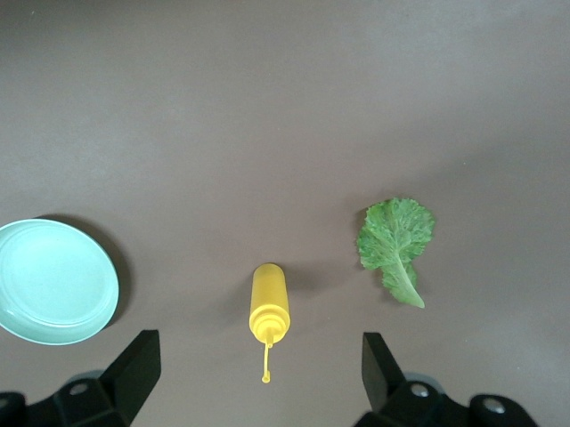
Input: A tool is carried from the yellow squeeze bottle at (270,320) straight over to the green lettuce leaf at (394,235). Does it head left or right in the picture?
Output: right
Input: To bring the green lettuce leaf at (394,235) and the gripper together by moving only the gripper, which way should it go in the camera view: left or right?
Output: right
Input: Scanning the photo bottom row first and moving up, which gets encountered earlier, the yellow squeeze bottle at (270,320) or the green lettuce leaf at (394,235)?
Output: the yellow squeeze bottle
